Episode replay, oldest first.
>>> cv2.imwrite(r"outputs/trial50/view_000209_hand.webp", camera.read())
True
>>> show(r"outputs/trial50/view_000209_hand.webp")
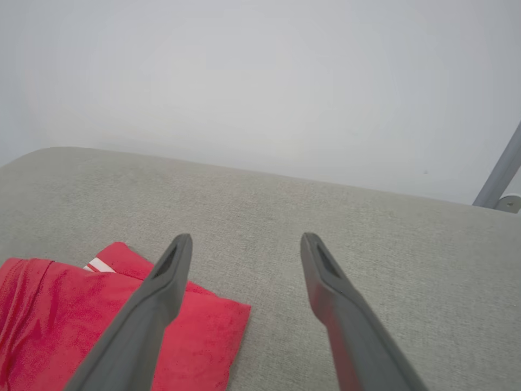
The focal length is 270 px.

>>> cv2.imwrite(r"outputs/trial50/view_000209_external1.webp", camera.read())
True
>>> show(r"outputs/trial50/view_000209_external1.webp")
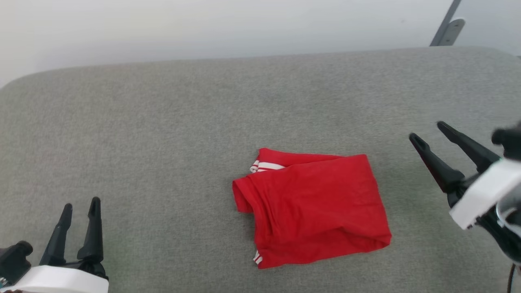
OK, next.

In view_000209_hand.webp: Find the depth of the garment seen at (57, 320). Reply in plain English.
Relative to the camera, the garment seen at (57, 320) sits at a depth of 210 millimeters.

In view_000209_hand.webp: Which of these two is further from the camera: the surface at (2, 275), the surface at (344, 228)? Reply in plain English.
Ranking the surface at (2, 275) and the surface at (344, 228) by depth, the farther comes out as the surface at (344, 228).

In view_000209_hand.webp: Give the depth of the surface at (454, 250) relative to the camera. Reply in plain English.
The camera's distance to the surface at (454, 250) comes out to 312 millimeters.

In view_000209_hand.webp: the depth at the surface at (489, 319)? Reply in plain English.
In camera coordinates, the surface at (489, 319) has a depth of 244 millimeters.

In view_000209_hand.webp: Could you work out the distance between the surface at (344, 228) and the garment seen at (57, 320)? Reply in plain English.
The Euclidean distance from the surface at (344, 228) to the garment seen at (57, 320) measures 317 millimeters.

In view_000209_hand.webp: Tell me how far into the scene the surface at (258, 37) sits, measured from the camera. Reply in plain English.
The distance between the lens and the surface at (258, 37) is 493 millimeters.

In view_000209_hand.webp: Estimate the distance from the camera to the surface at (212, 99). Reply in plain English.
The surface at (212, 99) is at a depth of 586 millimeters.

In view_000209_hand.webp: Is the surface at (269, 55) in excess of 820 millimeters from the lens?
no

